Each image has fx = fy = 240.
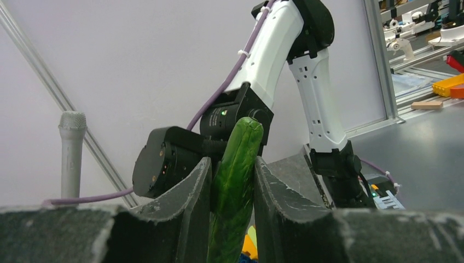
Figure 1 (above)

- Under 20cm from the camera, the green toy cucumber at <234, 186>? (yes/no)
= yes
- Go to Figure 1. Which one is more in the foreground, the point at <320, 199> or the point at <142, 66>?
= point at <320, 199>
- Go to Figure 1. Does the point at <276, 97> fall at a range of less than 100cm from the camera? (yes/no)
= yes
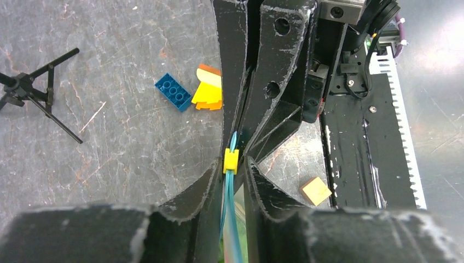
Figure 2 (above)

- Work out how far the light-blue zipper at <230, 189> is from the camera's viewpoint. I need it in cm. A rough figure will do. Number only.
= 14
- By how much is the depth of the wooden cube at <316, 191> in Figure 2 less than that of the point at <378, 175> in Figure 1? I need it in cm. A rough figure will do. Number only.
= 23
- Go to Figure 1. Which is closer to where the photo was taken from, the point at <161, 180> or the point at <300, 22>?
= point at <161, 180>
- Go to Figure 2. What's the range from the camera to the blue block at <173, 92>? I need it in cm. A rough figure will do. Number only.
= 40
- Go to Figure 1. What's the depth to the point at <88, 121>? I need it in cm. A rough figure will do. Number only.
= 85
